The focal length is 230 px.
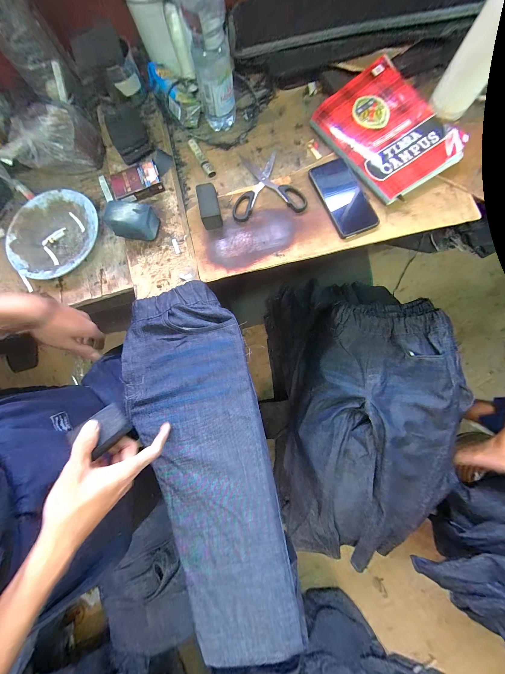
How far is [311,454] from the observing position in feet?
2.37

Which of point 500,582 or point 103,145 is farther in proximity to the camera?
point 500,582

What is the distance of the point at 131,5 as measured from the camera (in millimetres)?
414

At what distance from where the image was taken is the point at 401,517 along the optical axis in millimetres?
694

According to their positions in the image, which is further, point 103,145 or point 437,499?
point 437,499

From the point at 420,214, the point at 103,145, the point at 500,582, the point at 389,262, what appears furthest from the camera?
the point at 389,262

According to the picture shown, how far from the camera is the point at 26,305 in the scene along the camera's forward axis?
329mm

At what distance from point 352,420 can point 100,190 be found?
85.8 centimetres

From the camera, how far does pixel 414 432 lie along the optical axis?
630mm

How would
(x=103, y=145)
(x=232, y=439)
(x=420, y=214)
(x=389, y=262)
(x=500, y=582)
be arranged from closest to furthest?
1. (x=232, y=439)
2. (x=420, y=214)
3. (x=103, y=145)
4. (x=500, y=582)
5. (x=389, y=262)

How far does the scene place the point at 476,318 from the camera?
1.16 meters

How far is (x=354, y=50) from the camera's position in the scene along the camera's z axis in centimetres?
45.6

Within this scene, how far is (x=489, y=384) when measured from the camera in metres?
1.09

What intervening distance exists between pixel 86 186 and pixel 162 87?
26.1cm

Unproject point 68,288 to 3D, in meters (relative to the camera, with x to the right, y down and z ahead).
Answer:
(-0.370, -0.098, 0.458)

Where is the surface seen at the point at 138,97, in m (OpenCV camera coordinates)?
(-0.245, -0.510, 0.485)

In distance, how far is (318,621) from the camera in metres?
0.92

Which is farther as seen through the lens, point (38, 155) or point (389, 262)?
point (389, 262)

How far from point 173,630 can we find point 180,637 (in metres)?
0.03

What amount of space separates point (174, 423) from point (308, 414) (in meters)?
0.48

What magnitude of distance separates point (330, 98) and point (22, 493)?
32.61 inches

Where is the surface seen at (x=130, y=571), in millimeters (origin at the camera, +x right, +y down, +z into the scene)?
(-369, 708, 686)

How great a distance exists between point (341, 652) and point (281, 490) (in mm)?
561
